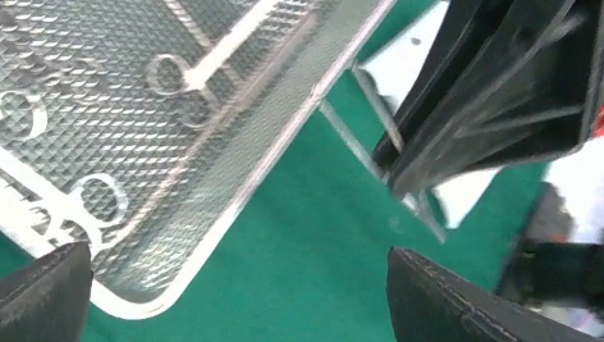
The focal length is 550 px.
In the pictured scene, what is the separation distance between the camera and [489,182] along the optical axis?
1.842 feet

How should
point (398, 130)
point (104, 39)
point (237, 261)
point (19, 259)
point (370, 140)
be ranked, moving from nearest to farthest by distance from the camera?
point (398, 130) → point (19, 259) → point (104, 39) → point (237, 261) → point (370, 140)

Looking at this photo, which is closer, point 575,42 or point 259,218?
point 575,42

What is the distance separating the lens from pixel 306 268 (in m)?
0.403

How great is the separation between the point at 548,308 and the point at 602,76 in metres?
0.406

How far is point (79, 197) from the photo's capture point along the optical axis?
0.296 metres

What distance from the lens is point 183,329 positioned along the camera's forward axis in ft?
1.096

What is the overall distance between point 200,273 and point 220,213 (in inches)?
2.97

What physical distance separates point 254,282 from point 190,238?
3.83 inches

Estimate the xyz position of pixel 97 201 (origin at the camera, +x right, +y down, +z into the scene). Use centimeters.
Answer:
(-11.6, 1.7, 30.2)

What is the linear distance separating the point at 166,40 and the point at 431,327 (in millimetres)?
278

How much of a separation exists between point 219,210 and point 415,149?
0.110 metres

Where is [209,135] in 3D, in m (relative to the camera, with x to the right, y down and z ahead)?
(-0.061, -0.023, 0.356)

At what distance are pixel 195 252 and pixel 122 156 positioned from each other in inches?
3.32

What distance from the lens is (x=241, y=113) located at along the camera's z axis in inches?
14.65

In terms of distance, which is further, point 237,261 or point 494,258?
point 494,258

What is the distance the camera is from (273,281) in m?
0.382

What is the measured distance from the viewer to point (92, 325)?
29.8 cm

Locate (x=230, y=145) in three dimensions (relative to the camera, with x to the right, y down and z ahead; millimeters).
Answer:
(-46, -16, 354)

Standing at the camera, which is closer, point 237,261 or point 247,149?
point 247,149

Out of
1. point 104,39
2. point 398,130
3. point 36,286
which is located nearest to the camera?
point 36,286

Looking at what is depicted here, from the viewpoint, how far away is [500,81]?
21.3 cm

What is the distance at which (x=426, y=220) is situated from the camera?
49.2cm
